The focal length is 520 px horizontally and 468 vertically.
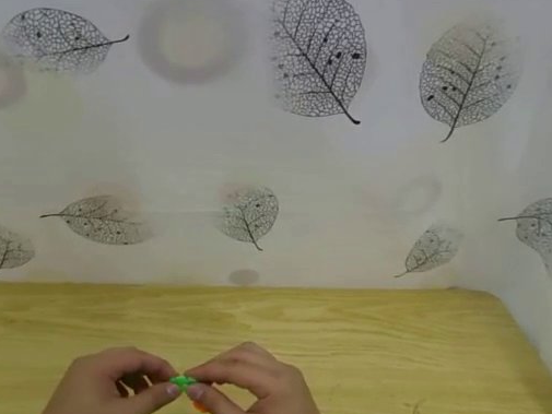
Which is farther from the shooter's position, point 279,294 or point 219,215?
point 279,294

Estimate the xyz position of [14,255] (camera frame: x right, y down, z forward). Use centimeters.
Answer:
(-36.1, 7.6, 66.2)

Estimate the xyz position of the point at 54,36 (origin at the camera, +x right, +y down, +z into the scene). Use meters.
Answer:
(-0.203, -0.177, 0.449)

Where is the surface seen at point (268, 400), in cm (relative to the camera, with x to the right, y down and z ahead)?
(-0.7, 18.0, 44.2)

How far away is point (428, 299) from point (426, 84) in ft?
1.233

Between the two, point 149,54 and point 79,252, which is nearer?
point 149,54

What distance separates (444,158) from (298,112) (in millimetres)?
209

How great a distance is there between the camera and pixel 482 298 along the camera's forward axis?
848mm

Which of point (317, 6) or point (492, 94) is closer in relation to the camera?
point (317, 6)

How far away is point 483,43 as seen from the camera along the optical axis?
1.822 ft

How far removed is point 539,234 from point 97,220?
1.869 ft

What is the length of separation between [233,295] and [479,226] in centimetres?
34.0

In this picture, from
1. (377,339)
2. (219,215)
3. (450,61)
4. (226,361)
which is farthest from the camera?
(377,339)

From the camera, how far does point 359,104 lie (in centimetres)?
57.5

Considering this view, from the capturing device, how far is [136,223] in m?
0.648

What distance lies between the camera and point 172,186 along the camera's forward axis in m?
0.608

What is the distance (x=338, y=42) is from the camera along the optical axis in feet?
1.702

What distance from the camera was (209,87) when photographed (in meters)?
0.510

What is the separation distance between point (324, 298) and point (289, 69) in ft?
1.318

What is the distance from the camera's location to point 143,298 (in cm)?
72.0

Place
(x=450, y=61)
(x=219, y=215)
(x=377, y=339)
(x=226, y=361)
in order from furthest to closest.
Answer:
1. (x=377, y=339)
2. (x=219, y=215)
3. (x=450, y=61)
4. (x=226, y=361)

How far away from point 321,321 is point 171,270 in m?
0.221

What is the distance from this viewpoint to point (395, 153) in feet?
2.100
